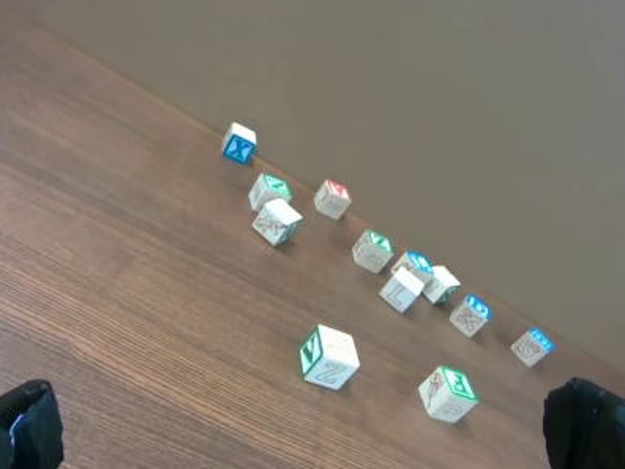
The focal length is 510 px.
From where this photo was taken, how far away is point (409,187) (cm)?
63.4 centimeters.
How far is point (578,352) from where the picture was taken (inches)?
27.7 inches.
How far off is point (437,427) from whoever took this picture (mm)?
410 millimeters.
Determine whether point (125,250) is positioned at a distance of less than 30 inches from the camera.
Yes.
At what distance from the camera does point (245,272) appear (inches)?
16.9 inches.
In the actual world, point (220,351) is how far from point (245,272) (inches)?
3.8 inches.
